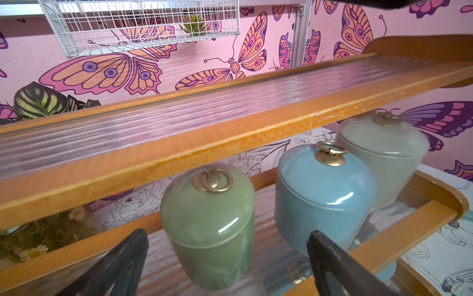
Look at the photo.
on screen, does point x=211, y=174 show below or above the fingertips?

above

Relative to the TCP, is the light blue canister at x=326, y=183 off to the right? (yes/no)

yes

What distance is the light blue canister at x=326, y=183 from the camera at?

0.126 m

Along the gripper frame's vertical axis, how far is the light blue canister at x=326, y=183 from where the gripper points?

0.007 m up

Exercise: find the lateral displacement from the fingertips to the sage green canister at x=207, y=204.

0.015 m left

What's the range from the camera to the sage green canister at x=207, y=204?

0.115 m

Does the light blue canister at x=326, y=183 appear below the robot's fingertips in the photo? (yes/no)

no

